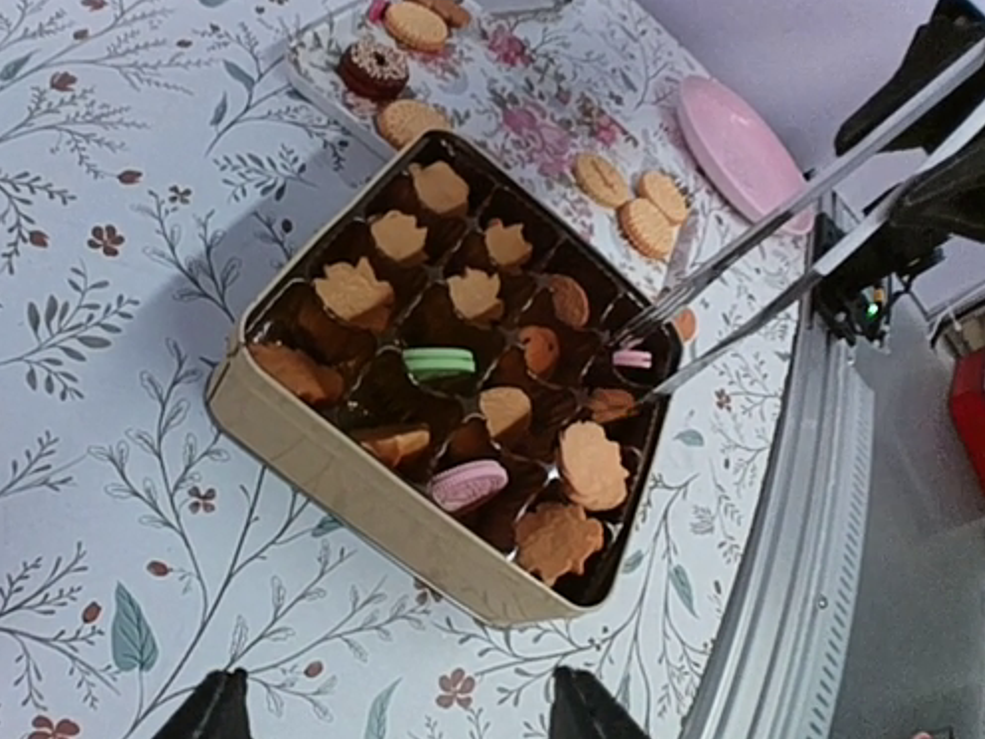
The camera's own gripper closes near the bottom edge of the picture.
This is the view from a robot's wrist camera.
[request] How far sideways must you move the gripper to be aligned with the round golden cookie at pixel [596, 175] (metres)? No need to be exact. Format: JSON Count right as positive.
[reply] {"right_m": 0.14}
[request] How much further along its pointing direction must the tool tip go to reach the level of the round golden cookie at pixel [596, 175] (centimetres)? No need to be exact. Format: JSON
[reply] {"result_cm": 41}
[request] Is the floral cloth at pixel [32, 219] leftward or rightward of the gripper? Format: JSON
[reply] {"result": "left"}
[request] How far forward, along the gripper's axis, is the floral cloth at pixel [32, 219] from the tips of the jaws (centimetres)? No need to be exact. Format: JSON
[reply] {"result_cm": 21}
